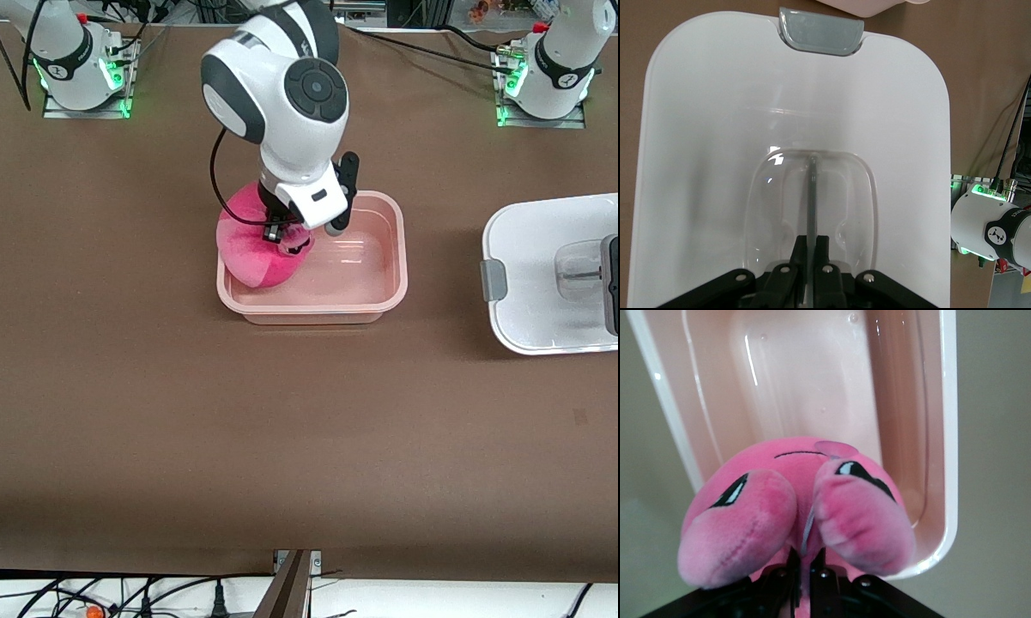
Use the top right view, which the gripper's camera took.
[request] What's the span of the grey end clip @ 821,33 along its longest direction? Use centimeters.
[reply] about 6.2 centimeters
